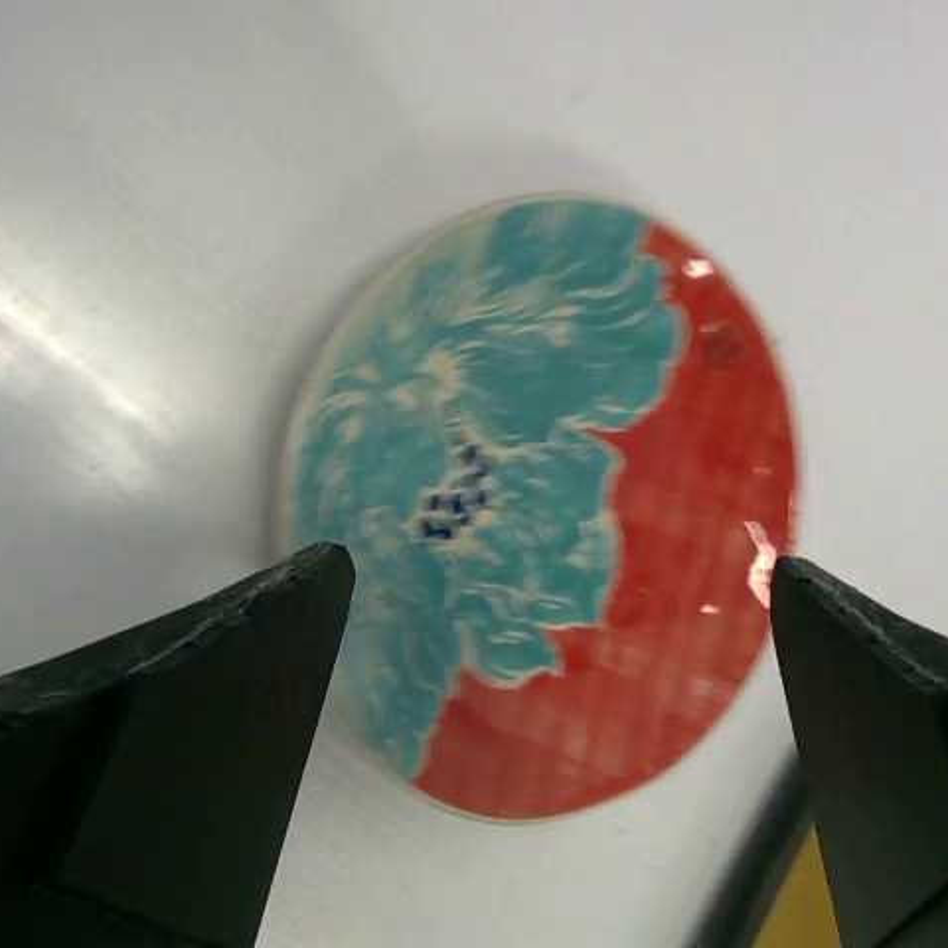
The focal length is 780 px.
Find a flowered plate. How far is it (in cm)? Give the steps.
Pixel: (540, 439)
Endpoints: (449, 230), (648, 779)
Apparent size = √((648 − 449)² + (779 − 230)²) = 584 px
Actual size ≈ 21.3 cm
Depth = focal length × actual size / apparent size = 780 × 21.3 / 584 = 28.4 cm
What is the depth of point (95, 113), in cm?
20.4
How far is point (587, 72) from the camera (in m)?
0.294
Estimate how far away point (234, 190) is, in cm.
22.5
